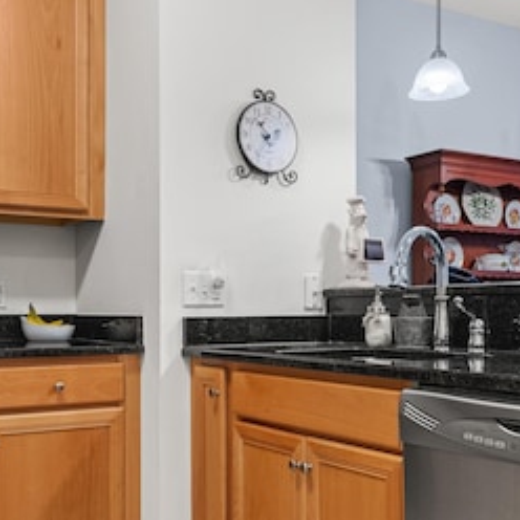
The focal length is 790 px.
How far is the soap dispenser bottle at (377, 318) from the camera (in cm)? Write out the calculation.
Edge pixels: (375, 288), (381, 348)
True size: about 20.4 cm
Size in the image = sqrt((381 - 375)^2 + (348 - 288)^2) = 60 px
Distance = focal length * true size / size in the image = 790 * 20.4 / 60 = 268.6 cm
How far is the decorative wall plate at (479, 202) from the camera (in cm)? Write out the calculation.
Edge pixels: (481, 185), (481, 227)
True size: about 23.6 cm
Size in the image = 227 - 185 = 42 px
Distance = focal length * true size / size in the image = 790 * 23.6 / 42 = 443.9 cm
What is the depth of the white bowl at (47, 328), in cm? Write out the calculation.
Edge pixels: (20, 327), (73, 333)
True size: about 20.0 cm
Size in the image = sqrt((73 - 20)^2 + (333 - 327)^2) = 53 px
Distance = focal length * true size / size in the image = 790 * 20.0 / 53 = 298.1 cm
